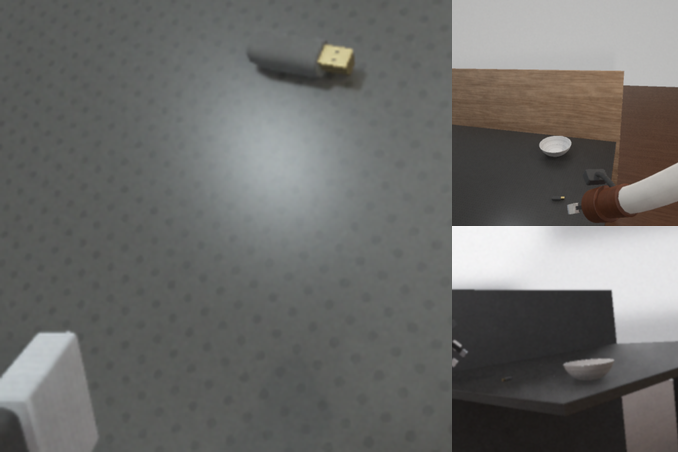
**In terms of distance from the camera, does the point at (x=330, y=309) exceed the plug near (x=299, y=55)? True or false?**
False

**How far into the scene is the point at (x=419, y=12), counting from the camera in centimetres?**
22.4

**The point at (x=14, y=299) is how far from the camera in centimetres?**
25.3

